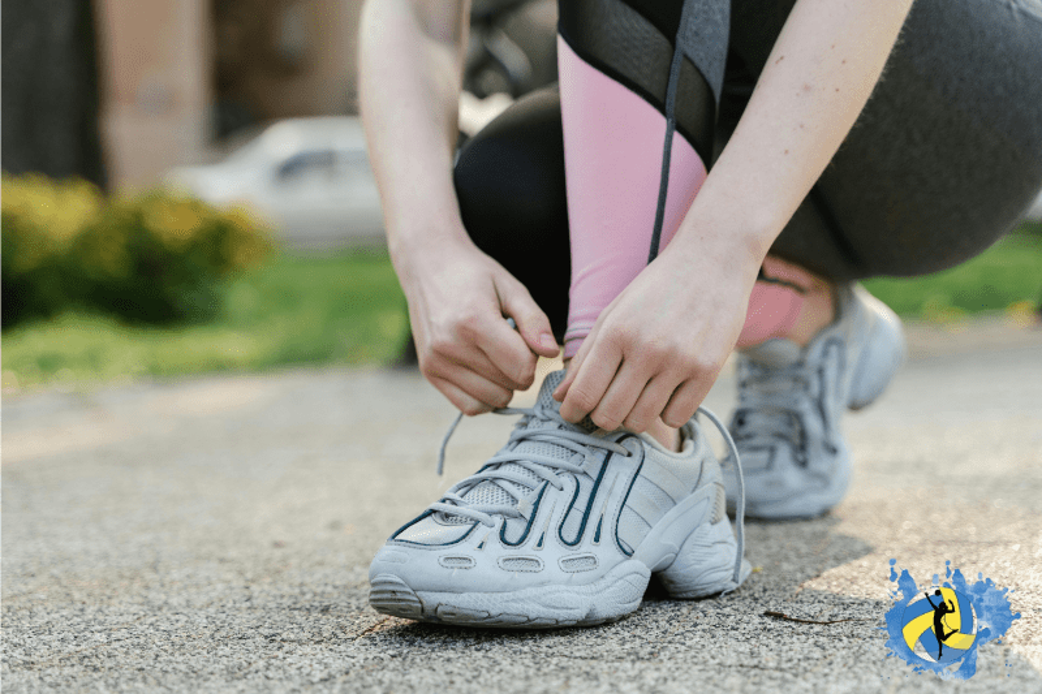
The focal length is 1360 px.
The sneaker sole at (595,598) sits 870 millimetres from the camera.
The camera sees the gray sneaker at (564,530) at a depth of 890 millimetres.
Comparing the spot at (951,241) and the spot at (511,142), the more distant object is the spot at (951,241).
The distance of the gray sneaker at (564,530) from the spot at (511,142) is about 299 millimetres.
